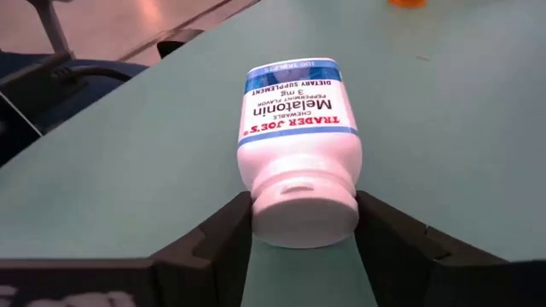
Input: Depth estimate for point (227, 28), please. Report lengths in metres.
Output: 0.241
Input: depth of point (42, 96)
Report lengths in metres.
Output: 0.150
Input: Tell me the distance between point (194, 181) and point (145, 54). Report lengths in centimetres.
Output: 218.9
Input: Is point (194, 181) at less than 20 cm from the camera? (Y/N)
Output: Y
